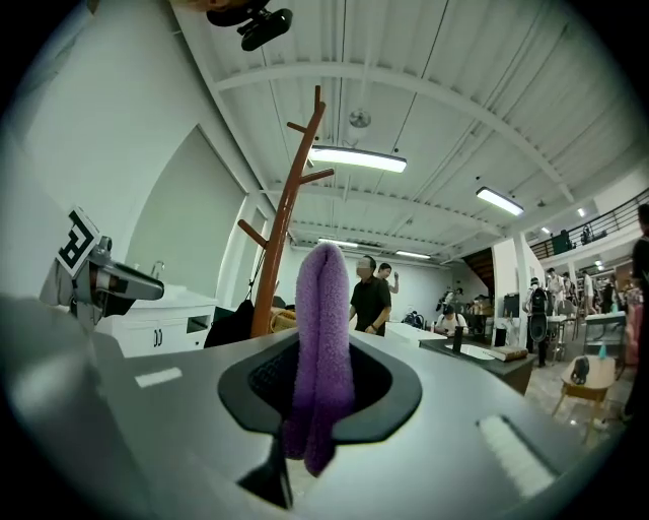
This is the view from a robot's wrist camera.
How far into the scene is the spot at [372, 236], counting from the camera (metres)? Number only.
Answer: 4.05
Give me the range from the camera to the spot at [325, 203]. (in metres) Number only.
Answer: 3.11
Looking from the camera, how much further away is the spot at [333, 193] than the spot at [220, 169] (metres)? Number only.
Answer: 0.84
